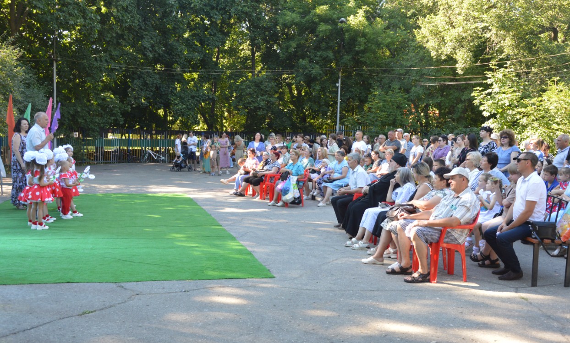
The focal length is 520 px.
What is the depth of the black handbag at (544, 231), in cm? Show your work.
Opposite edges: (530, 226), (556, 226)
Real size: about 28.7 cm
Apparent size = 556 - 530 = 26 px
Depth = focal length * real size / apparent size = 520 * 28.7 / 26 = 574.0 cm
